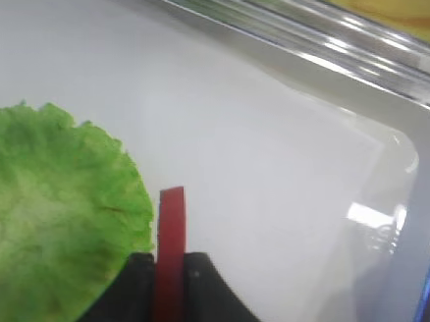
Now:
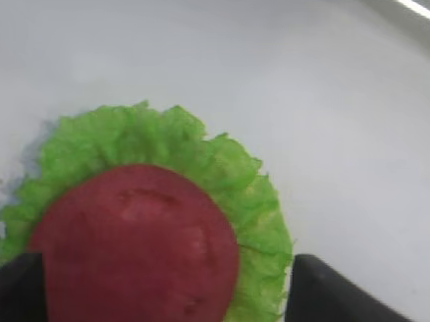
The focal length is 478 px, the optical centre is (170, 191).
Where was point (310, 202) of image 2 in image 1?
[170, 175]
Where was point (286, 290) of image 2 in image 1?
[153, 242]
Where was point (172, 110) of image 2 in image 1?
[45, 106]
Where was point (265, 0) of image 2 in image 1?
[116, 23]
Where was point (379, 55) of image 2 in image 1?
[207, 59]
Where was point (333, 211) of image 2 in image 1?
[189, 180]
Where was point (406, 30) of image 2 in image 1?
[224, 39]
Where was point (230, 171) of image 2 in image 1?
[97, 150]
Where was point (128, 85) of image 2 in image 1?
[14, 94]
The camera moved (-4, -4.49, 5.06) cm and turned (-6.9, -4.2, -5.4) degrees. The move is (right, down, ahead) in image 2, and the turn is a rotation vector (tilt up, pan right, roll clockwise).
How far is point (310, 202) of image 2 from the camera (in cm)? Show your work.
Match in image 1: (170, 175)
Lens distortion: small
With the camera's turn undone = (170, 175) rotated by (6.9, 4.2, 5.4) degrees = (210, 119)
Disparity in x = 210 - 310 = -100 px
Pixels from centre = 210 - 170 = 40 px
Depth = (focal length * move right - pixels from centre * move ahead) / disparity = (478 * (-4) - 40 * 5.06) / (-100) = (-1912 - 202.4) / (-100) = -2114.4 / (-100) = 21.1 cm
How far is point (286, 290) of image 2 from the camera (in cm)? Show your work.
Match in image 1: (153, 242)
Lens distortion: small
With the camera's turn undone = (153, 242) rotated by (6.9, 4.2, 5.4) degrees = (186, 184)
Disparity in y = 184 - 290 = -106 px
Pixels from centre = 184 - 191 = -7 px
Depth = (focal length * move down - pixels from centre * move ahead) / disparity = (478 * (-4.49) - (-7) * 5.06) / (-106) = (-2146.22 - (-35.42)) / (-106) = -2110.8 / (-106) = 19.9 cm
